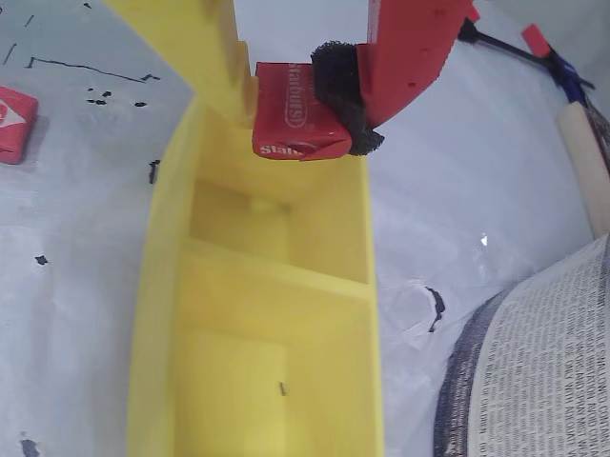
the spot at (98,138) depth	150 mm
range to the spot at (34,432)	110 mm
the spot at (122,163) depth from viewpoint	151 mm
the spot at (135,197) distance from lens	149 mm
the spot at (29,351) to the spot at (97,125) dist	135 mm
the spot at (98,138) to the spot at (135,197) dist	46 mm
nearest pick (the spot at (97,125), the spot at (29,351))	the spot at (29,351)
